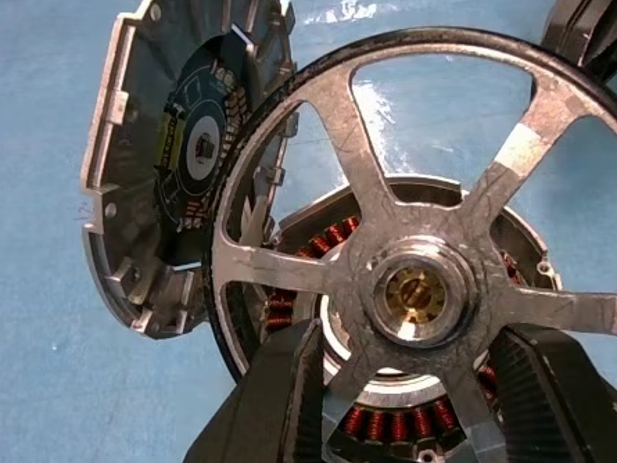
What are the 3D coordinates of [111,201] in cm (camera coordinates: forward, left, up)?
(10.7, 3.7, 0.5)

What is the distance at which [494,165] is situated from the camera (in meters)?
0.092

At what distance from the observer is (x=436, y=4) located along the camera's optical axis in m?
0.277

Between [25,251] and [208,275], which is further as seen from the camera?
[25,251]

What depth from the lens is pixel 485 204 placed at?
92 millimetres

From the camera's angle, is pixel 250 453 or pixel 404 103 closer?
pixel 250 453

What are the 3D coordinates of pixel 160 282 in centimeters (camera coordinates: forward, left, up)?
(11.9, 3.1, -1.1)

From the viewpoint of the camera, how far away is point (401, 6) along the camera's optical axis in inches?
11.10

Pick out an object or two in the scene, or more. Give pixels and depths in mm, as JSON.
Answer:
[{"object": "rotor", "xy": [444, 265], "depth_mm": 90}]

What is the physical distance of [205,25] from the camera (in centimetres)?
12.5

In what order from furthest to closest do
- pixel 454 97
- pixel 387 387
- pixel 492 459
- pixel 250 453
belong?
1. pixel 454 97
2. pixel 387 387
3. pixel 492 459
4. pixel 250 453

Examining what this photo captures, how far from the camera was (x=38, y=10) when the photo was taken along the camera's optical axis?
13.72 inches

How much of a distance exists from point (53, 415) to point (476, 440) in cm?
14.8

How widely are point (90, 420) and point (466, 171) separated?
0.160 meters

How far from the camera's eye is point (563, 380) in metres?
0.071

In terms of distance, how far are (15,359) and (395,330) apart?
0.165 metres

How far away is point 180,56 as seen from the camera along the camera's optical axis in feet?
0.393

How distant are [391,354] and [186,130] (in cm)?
6.9
